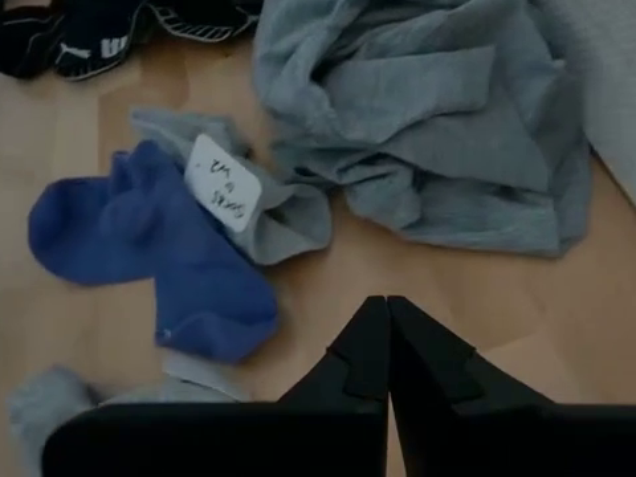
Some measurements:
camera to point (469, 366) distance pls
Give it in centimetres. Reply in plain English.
The camera is 6.7cm from point (469, 366).
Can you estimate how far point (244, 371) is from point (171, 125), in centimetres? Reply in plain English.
Just about 17.5cm.
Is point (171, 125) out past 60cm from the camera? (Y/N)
N
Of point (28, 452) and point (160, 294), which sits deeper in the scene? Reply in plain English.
The farther one is point (160, 294).
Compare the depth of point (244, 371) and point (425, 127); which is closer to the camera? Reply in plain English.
Point (425, 127).
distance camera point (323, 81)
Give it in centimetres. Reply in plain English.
It's 22.4cm away.
